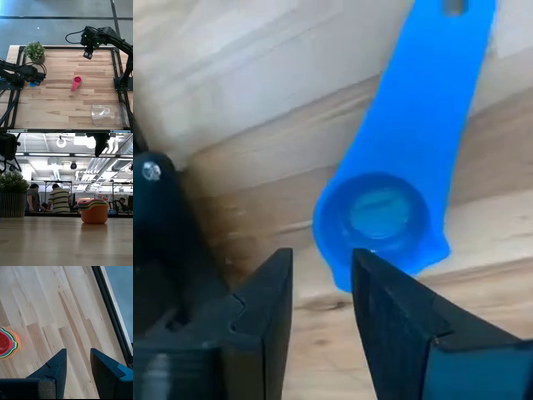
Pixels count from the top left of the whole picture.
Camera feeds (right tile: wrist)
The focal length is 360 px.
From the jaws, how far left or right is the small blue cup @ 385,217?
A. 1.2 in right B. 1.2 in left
A.
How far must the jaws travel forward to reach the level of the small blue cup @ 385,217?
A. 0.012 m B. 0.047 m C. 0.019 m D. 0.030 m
B.
